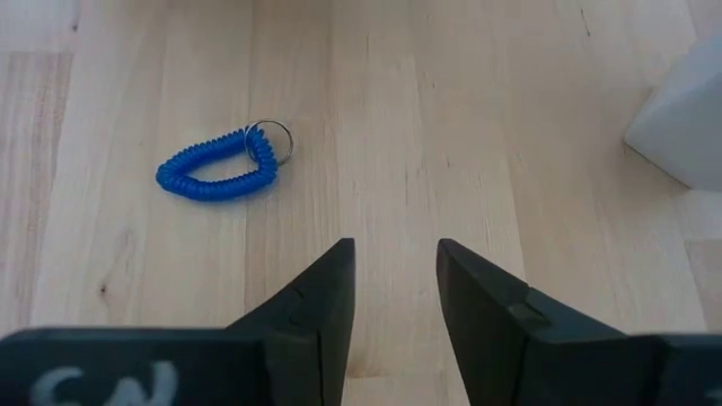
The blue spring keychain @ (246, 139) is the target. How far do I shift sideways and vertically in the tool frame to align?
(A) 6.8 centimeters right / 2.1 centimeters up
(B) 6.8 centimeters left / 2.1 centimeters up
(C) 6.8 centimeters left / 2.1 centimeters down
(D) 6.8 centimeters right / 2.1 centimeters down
B
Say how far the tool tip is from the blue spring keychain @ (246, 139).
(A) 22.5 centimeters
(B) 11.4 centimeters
B
